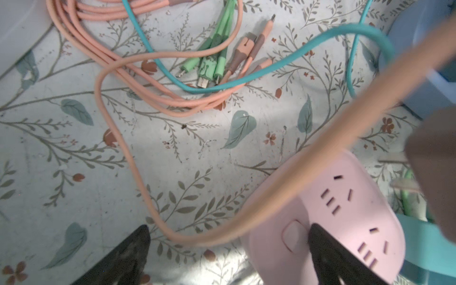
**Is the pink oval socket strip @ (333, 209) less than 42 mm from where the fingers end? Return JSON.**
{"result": false}

